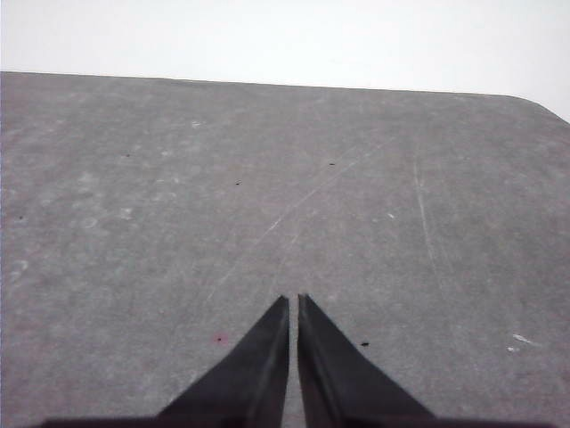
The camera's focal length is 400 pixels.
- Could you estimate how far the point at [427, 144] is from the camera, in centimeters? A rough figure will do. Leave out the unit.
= 52
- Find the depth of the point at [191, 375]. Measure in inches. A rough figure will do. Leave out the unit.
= 9
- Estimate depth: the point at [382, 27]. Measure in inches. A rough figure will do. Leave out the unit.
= 25
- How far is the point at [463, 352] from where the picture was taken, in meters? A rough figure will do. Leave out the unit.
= 0.25
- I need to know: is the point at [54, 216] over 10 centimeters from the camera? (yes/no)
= Yes.
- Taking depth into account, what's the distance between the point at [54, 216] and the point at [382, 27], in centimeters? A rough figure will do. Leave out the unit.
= 54
